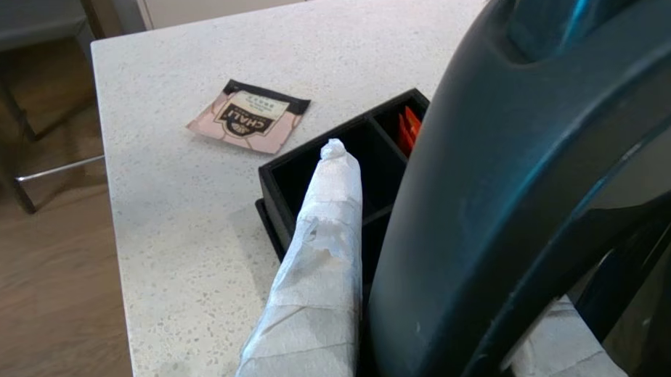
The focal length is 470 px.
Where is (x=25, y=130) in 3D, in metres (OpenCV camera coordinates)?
(-1.078, -0.198, 1.713)

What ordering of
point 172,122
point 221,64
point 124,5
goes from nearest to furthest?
point 172,122, point 221,64, point 124,5

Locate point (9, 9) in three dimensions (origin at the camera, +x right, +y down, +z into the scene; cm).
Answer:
(-88.0, -48.5, 134.7)

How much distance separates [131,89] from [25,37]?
99.3cm

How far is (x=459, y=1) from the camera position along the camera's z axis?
660 mm

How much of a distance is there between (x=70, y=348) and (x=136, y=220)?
994 mm

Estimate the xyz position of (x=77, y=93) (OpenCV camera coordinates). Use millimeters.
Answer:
(-1022, -373, 1950)

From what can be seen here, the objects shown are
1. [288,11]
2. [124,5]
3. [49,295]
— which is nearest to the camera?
[288,11]

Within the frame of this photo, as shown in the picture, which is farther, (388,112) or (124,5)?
(124,5)

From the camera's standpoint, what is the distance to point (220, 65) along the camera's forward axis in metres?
0.542

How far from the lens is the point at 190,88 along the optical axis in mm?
509

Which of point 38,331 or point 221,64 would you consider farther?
point 38,331

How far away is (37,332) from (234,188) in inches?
43.57

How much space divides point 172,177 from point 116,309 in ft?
3.201

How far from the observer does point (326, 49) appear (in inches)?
22.14

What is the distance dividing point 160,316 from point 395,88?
32.2cm

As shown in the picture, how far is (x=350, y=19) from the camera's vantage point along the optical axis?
61.9 cm

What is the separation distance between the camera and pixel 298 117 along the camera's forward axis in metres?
0.461

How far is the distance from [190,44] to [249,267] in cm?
35.0

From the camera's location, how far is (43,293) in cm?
129.1

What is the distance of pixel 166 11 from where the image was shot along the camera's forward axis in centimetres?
146.4

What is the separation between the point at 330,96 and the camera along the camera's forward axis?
19.31 inches

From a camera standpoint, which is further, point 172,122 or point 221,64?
point 221,64
